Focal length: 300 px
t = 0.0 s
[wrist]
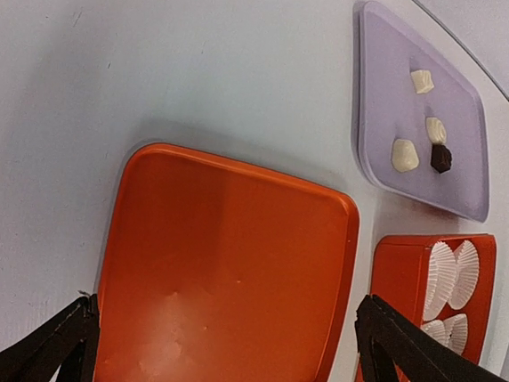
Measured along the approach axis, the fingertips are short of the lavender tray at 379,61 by 0.24 metres.
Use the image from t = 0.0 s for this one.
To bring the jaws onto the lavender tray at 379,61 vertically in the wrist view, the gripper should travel 0.06 metres up.
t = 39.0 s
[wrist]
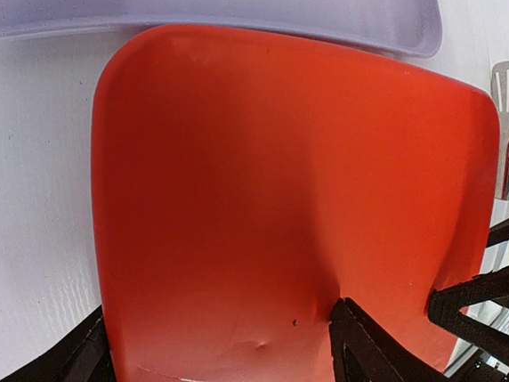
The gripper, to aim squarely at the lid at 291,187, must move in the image up.
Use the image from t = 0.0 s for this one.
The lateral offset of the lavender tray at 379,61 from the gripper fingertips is 0.16 metres to the right.
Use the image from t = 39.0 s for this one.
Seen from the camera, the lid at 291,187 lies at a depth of 0.08 metres.
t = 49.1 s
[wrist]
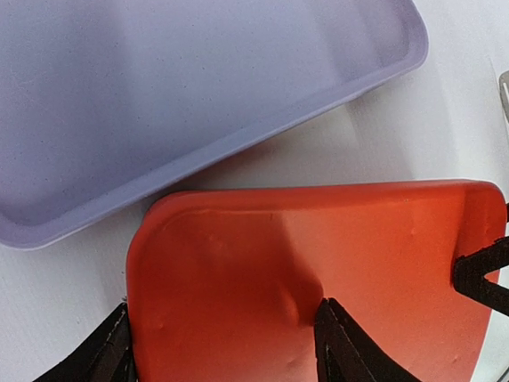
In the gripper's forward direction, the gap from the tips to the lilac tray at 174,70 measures 0.09 metres.
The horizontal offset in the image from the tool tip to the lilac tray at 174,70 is 0.03 metres to the left.
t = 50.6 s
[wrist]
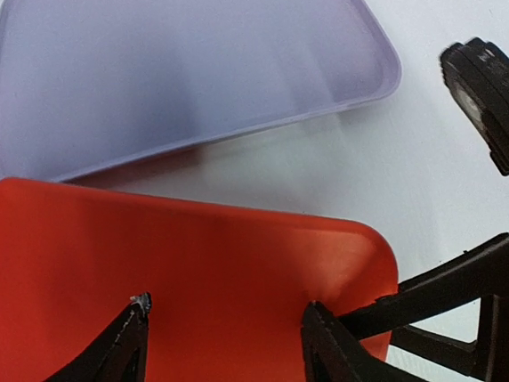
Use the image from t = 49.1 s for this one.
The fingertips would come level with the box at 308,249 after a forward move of 0.01 metres.
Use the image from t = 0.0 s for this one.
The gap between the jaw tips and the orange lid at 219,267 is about 0.10 metres.
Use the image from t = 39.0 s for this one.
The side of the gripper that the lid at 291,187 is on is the right.
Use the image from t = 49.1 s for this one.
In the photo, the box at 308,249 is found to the right of the gripper.
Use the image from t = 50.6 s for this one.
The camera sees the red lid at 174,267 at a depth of 0.10 metres.
